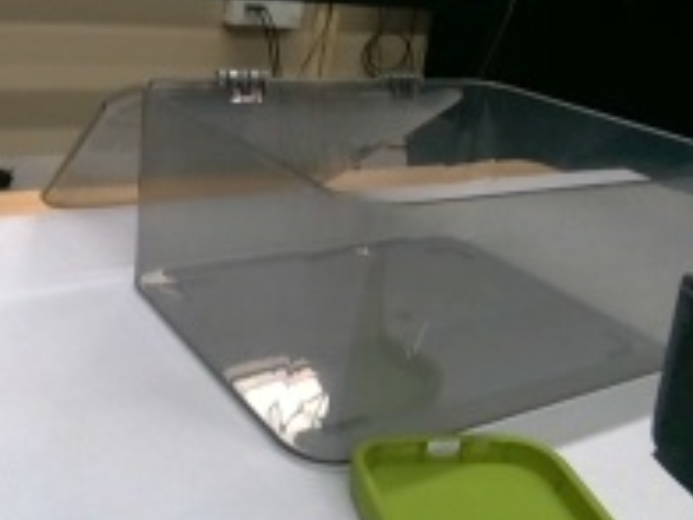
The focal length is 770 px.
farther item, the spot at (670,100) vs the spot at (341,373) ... spot at (670,100)
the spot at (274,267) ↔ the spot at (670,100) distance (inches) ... 46
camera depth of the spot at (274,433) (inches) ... 11
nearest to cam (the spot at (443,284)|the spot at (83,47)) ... spot at (443,284)
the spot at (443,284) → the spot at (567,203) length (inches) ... 2
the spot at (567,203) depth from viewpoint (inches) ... 11
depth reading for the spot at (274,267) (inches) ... 10
